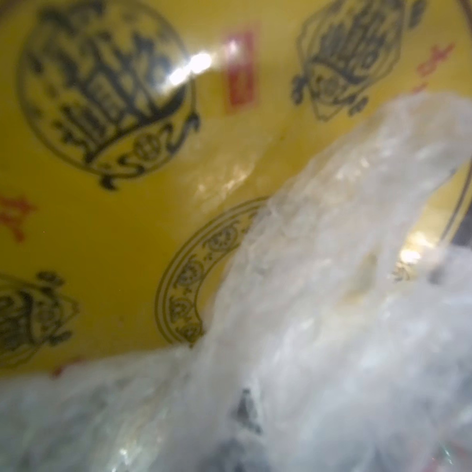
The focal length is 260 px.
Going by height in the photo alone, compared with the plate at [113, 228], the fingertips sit lower.
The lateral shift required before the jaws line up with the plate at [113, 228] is 34 millimeters left.
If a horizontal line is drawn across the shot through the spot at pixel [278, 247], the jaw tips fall below it.
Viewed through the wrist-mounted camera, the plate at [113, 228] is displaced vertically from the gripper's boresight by 56 millimeters up.
